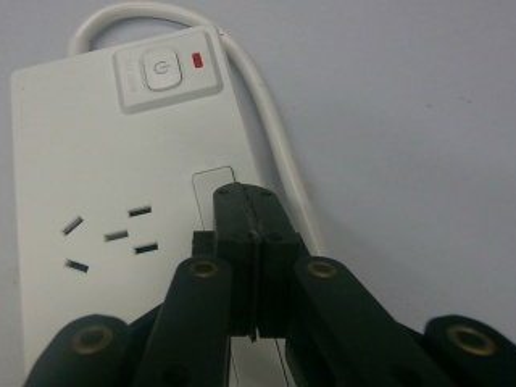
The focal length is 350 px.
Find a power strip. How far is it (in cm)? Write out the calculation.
Position in the image: (131, 141)
Edges: (19, 220), (254, 163)
Apparent size = √((254 − 19)² + (220 − 163)²) = 242 px
Actual size ≈ 8.4 cm
Depth = focal length × actual size ÷ apparent size = 350 × 8.4 ÷ 242 = 12.1 cm
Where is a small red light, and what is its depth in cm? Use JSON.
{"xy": [195, 55], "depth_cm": 13.2}
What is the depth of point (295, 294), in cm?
7.0
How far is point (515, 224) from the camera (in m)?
0.13
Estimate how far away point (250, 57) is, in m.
0.16
